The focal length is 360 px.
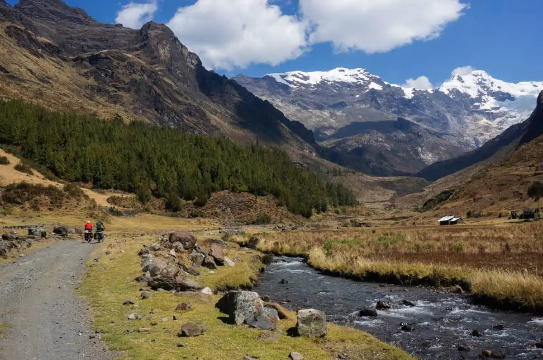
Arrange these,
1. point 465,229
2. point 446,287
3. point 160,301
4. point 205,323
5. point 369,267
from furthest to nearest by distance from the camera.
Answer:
point 465,229 > point 369,267 > point 446,287 > point 160,301 > point 205,323

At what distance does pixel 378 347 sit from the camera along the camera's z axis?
13.8 meters

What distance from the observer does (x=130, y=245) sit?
39656 millimetres

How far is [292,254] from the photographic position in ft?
169

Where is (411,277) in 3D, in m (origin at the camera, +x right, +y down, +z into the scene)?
(11.56, 8.03, 29.94)

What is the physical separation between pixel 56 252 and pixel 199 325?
26.0 meters

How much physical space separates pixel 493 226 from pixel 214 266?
5641 centimetres

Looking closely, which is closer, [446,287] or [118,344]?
[118,344]

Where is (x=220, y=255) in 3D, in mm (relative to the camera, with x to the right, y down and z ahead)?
(-4783, 7080, 33781)

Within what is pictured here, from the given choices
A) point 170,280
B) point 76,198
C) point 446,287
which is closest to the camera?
point 170,280

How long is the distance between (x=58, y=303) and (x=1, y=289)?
4.46 metres

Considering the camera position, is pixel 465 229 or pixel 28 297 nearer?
pixel 28 297

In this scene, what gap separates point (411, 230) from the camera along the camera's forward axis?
2662 inches

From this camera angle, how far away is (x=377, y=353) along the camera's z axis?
13.3 m

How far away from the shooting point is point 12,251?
30328mm

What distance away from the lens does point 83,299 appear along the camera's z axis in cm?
1836

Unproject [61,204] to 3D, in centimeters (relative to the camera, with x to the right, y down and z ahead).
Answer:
(-4071, 473, 7025)

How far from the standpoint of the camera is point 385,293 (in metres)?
26.7

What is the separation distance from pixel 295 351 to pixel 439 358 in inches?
256

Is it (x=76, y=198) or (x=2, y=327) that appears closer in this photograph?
(x=2, y=327)

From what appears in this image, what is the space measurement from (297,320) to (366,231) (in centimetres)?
6152

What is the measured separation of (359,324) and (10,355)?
1520cm

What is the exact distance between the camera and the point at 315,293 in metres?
27.6
